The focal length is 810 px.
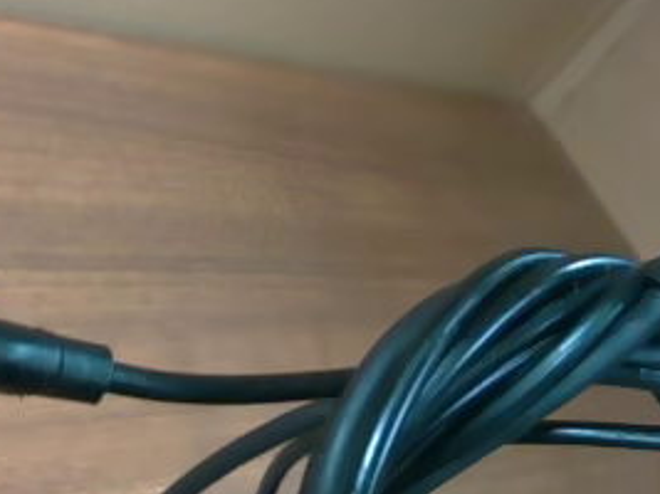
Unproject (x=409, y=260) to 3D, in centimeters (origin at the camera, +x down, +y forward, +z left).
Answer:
(1.2, 66.5, -6.5)

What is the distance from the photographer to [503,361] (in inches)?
3.74

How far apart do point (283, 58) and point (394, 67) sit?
0.137 metres

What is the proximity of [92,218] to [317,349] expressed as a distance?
17.2cm

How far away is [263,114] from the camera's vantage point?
69.1 centimetres

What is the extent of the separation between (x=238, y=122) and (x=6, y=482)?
1.205ft

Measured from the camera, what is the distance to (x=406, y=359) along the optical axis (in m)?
0.091

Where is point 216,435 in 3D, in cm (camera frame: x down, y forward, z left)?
(10.9, 46.0, 6.6)

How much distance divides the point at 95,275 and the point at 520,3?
1.853ft

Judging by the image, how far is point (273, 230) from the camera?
60.1 centimetres

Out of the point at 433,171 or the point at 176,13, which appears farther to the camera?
the point at 433,171

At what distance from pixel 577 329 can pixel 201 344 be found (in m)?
0.419

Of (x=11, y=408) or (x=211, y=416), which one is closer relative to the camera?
(x=11, y=408)

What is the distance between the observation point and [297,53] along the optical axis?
0.773 m

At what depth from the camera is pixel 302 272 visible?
58.9 centimetres

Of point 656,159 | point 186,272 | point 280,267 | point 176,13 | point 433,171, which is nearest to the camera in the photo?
point 186,272

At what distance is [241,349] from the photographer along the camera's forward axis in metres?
0.510

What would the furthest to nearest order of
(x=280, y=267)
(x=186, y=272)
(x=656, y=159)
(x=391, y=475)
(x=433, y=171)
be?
(x=656, y=159) > (x=433, y=171) > (x=280, y=267) > (x=186, y=272) > (x=391, y=475)

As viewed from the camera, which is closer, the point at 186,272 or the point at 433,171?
the point at 186,272

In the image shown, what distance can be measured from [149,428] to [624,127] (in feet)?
2.250

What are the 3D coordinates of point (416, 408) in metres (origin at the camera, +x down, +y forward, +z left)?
(0.018, 0.089, -0.010)

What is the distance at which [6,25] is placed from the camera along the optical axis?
0.595 m

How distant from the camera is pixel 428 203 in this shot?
73.7 centimetres
